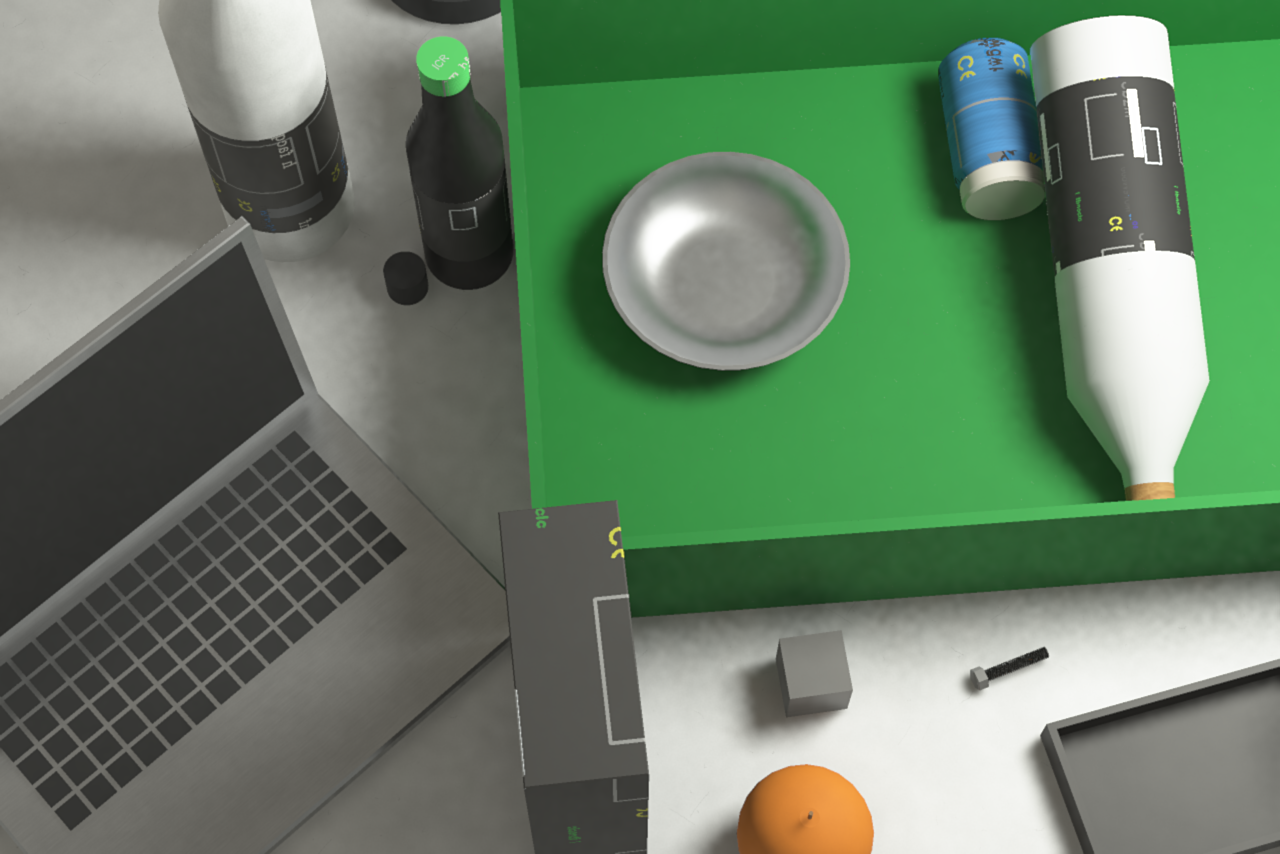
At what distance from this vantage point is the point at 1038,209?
150.5 centimetres

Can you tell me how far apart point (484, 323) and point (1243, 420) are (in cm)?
50.0

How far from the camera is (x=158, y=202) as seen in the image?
4.949 feet

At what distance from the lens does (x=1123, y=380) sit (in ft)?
4.476

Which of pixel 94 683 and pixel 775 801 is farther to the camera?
pixel 94 683

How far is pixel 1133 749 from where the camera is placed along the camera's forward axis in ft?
4.433

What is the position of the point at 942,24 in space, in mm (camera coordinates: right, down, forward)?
(206, -274, 1512)

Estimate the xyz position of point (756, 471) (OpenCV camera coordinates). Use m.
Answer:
(0.075, 0.029, 1.426)

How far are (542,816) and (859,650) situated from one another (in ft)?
0.938

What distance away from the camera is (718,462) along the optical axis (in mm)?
1428

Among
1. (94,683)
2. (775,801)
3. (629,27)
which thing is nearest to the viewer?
(775,801)

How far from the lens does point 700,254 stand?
148.6 centimetres

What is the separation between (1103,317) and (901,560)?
0.663 feet

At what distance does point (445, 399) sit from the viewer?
4.754ft

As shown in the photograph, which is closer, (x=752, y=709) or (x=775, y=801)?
(x=775, y=801)

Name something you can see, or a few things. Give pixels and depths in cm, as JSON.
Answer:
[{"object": "bottle", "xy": [458, 173], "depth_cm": 135.0}, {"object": "cube", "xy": [813, 673], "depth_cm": 133.4}]

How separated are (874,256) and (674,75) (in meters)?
0.194

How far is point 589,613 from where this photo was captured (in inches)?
45.59
